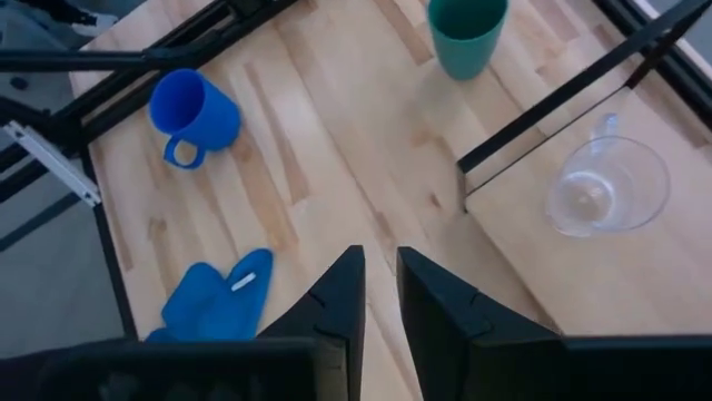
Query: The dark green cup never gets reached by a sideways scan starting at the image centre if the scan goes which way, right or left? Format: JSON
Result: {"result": "left"}
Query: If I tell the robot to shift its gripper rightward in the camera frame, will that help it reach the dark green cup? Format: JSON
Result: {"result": "yes"}
